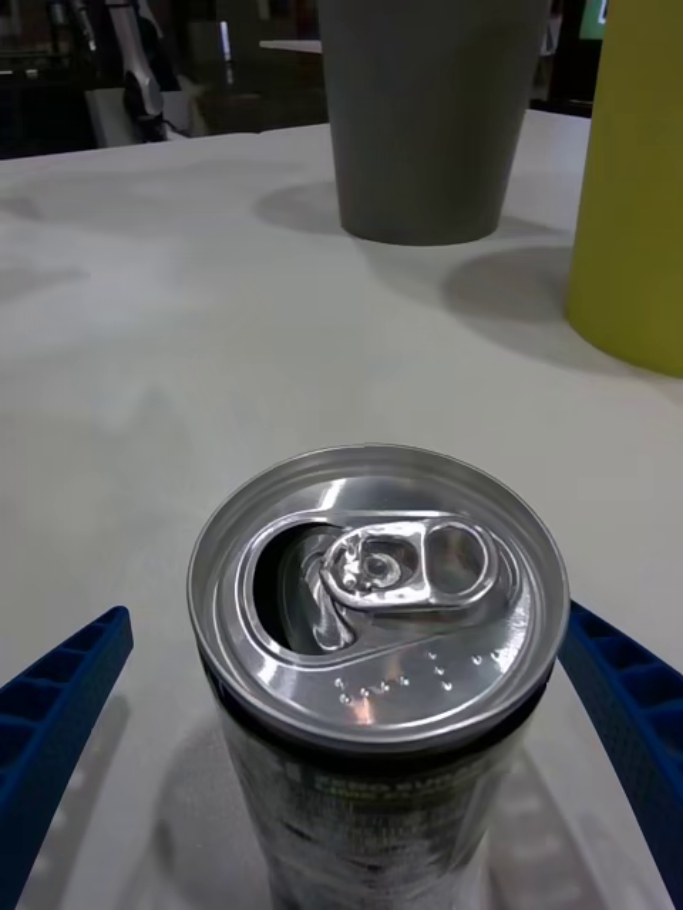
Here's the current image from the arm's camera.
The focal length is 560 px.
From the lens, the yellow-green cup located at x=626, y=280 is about 30.9 cm away.
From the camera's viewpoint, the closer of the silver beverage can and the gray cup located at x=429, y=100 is the silver beverage can.
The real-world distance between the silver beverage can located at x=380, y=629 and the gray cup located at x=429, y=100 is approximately 45.7 cm.
